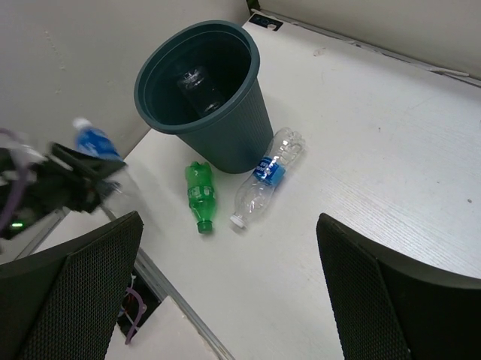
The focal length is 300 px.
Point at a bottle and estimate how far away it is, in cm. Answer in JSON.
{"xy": [254, 193], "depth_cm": 64.3}
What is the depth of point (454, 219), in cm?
50.2
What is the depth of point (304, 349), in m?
0.504
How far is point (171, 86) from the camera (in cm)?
59.6
